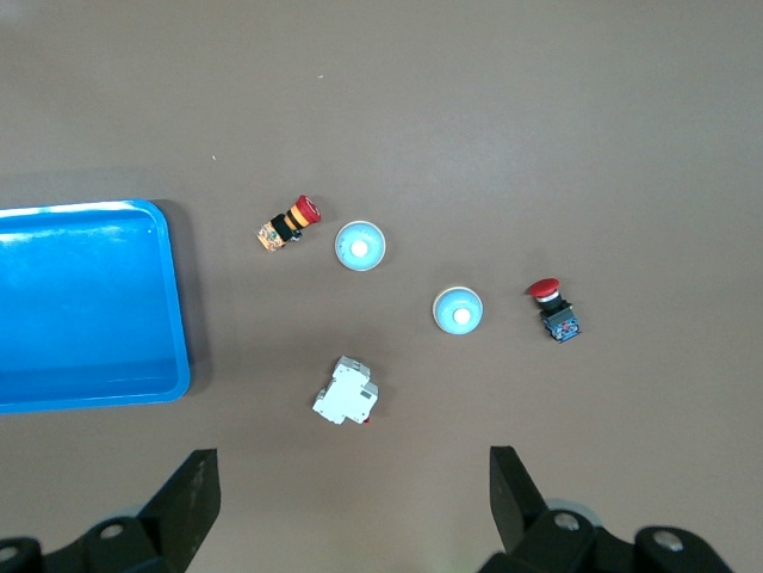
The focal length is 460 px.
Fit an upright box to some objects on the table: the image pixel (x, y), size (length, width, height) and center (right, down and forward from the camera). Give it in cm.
- small blue bowl: [359, 245], [6.0, 6.0, 3.2], [-2.6, -5.1, 58.4] cm
- small blue bowl: [458, 310], [6.0, 5.5, 3.6], [9.7, 3.0, 59.4] cm

